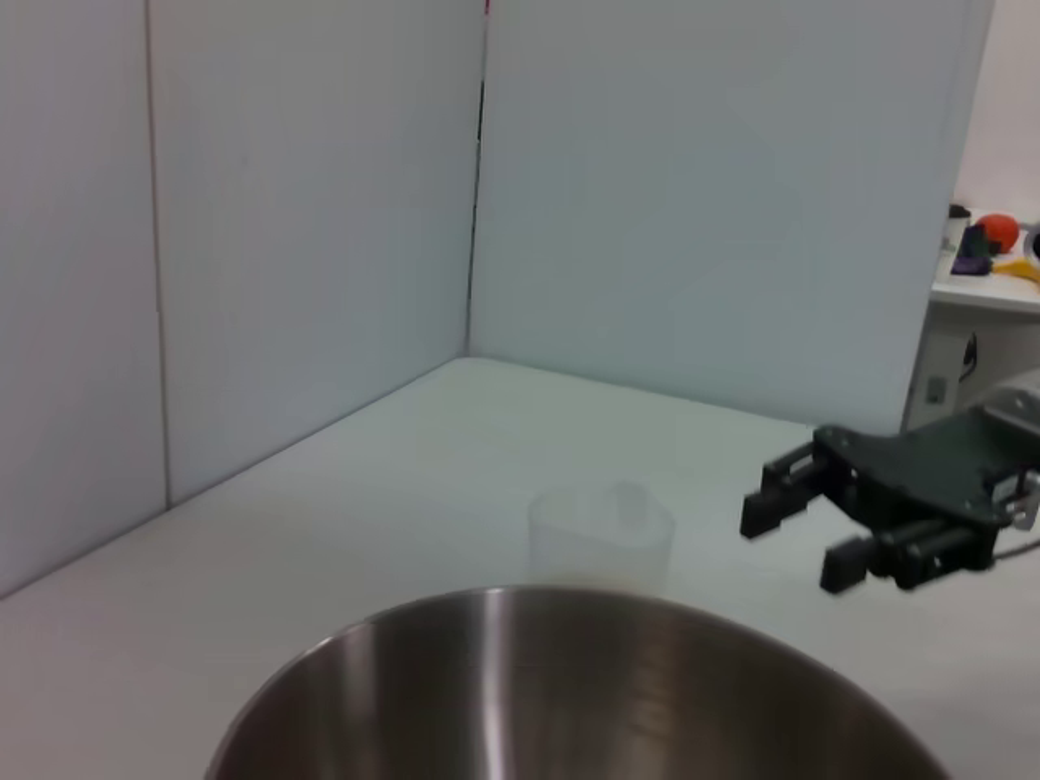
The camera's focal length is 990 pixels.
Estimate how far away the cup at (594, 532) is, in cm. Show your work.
Physical size ~ 8.9 cm
Endpoints: (528, 525), (673, 541)
Size in pixels = sqrt((673 - 528)**2 + (541 - 525)**2) = 146 px
Distance = focal length * physical size / size in pixels = 990 * 8.9 / 146 = 60.3 cm
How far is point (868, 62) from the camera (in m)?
0.772
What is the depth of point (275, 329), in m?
0.678
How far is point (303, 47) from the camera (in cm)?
64.4
